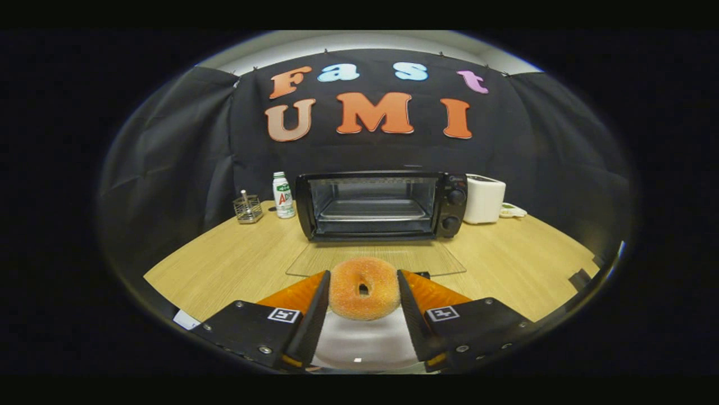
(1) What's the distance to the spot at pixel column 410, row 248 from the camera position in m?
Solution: Roughly 0.390m from the viewpoint.
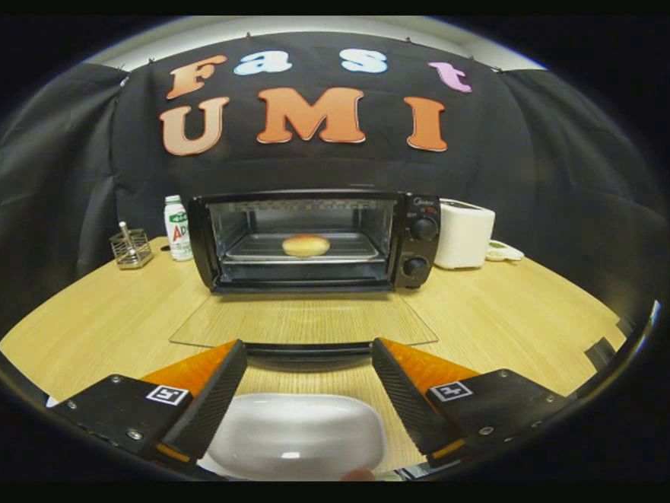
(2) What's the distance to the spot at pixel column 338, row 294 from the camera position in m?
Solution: Roughly 0.404m from the viewpoint.
